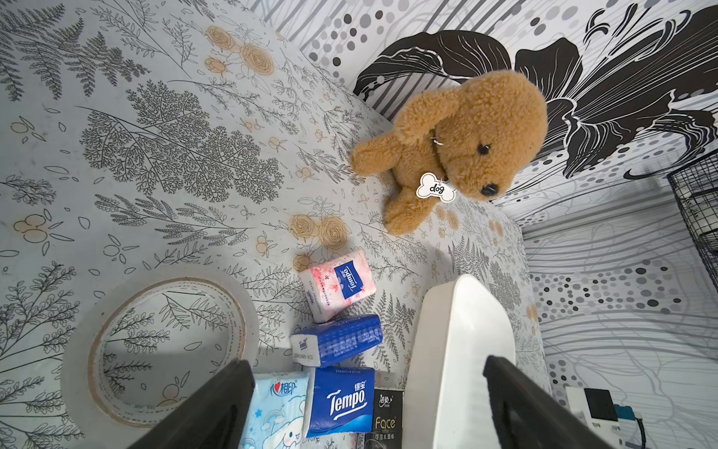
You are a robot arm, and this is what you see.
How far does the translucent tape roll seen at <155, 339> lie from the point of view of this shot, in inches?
About 7.3 in.

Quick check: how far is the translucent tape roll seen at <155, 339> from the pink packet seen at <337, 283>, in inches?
Around 5.9 in.

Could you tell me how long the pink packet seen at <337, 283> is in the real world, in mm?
74 mm.

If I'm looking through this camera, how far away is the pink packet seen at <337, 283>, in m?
Roughly 0.263 m.

